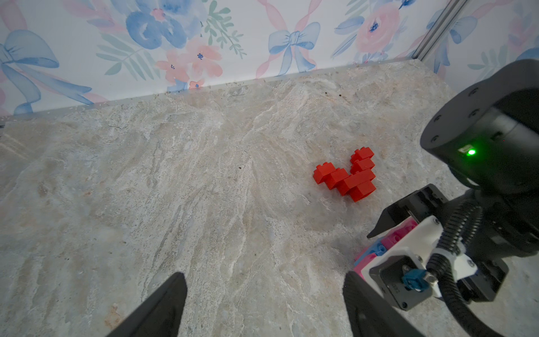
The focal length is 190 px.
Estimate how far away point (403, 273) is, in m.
0.161
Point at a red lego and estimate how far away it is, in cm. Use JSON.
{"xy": [322, 171], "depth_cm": 35.0}
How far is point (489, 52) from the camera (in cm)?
52.8
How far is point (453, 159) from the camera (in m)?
0.140
